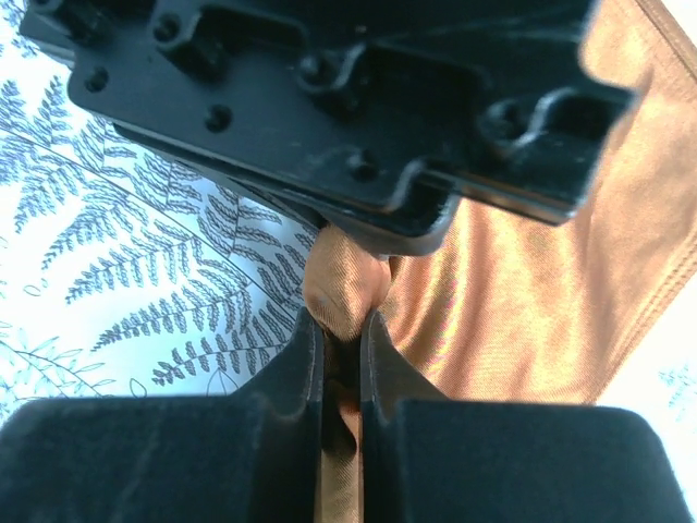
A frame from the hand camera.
* **viewer distance to the point at (x=255, y=318) (m):** 0.151
* **measured depth of the point at (x=643, y=29) (m):** 0.160
* **the point at (x=274, y=365) range from camera (m):** 0.095
* **the point at (x=176, y=360) z-depth (m):** 0.148
* **direct distance the point at (x=649, y=333)–the point at (x=643, y=29) (m):** 0.128
* **dist the point at (x=274, y=365) to the point at (x=176, y=360) (m):** 0.069
* **Euclidean distance the point at (x=596, y=248) to the point at (x=453, y=375) (m):** 0.080
